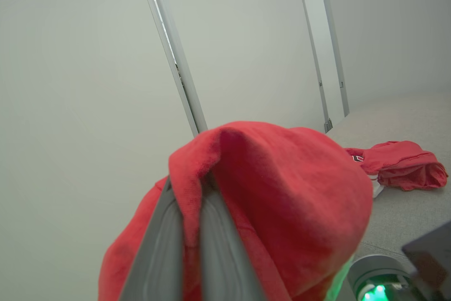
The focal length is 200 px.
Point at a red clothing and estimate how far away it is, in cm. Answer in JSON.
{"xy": [406, 166], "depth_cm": 37.3}
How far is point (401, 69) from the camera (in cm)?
94.2
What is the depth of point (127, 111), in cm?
62.5
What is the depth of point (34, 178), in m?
0.486
